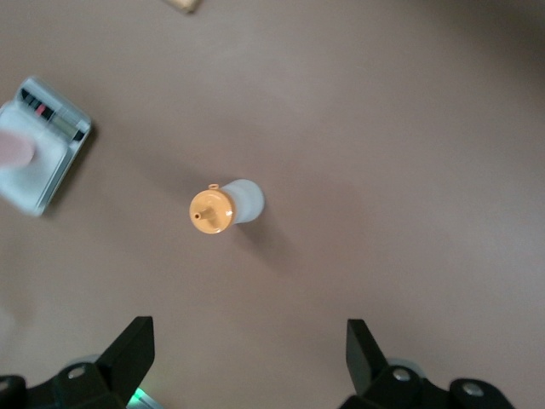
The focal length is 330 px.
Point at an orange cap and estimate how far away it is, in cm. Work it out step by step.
Location: (213, 210)
Opposite edges: (196, 227), (228, 195)
Size in pixels = sqrt((228 - 196)^2 + (227 - 195)^2) = 45 px
True size: about 5.3 cm
Depth = focal length * true size / size in pixels = 330 * 5.3 / 45 = 38.9 cm
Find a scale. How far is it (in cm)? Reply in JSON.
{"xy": [40, 115], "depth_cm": 56.7}
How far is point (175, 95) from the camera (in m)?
0.55
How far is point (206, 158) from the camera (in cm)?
55.0
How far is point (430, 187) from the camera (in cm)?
50.0
